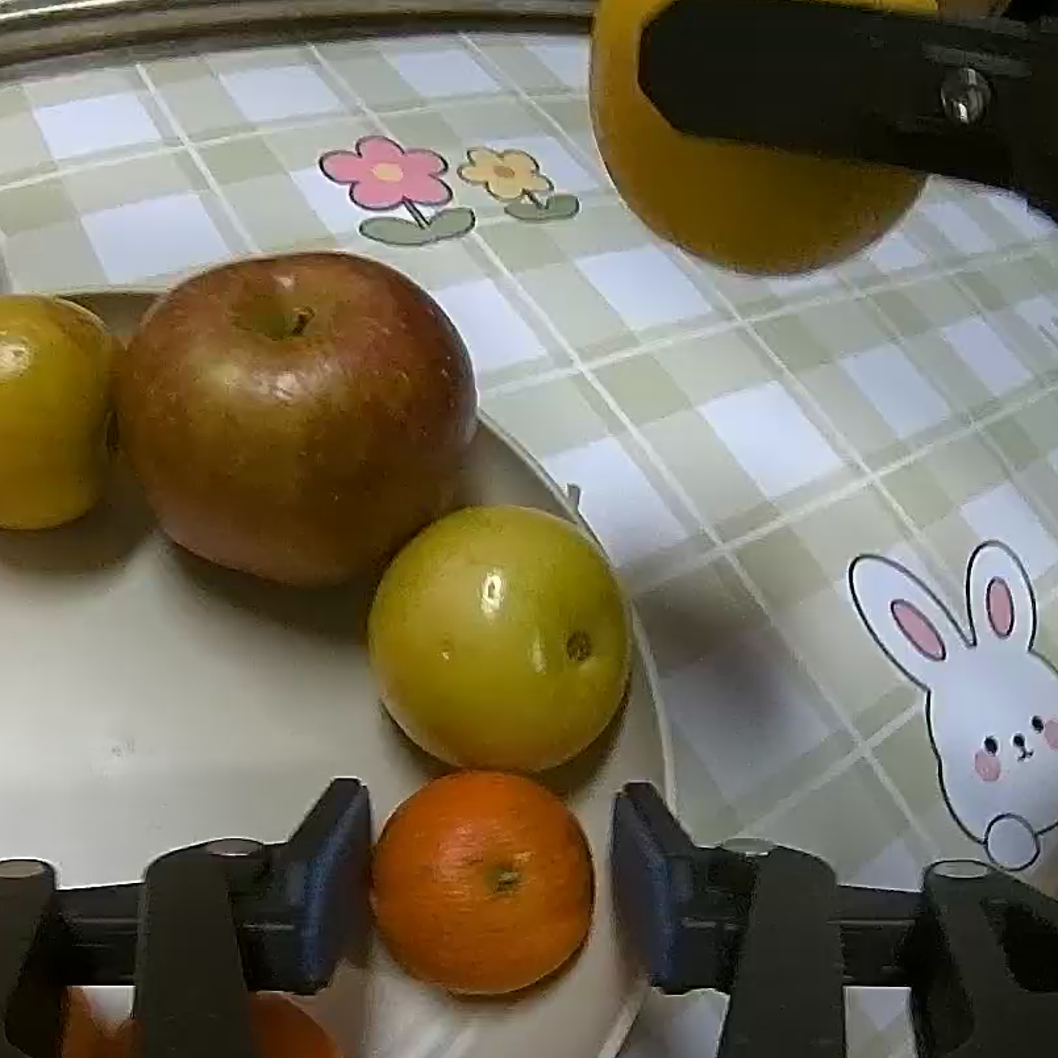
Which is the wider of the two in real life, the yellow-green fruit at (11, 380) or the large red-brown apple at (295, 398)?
The large red-brown apple.

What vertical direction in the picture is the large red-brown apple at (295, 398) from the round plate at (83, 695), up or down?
Up.

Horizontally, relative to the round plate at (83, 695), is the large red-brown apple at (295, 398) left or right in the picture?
Right.

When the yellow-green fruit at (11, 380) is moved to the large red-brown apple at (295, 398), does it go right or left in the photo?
Right.

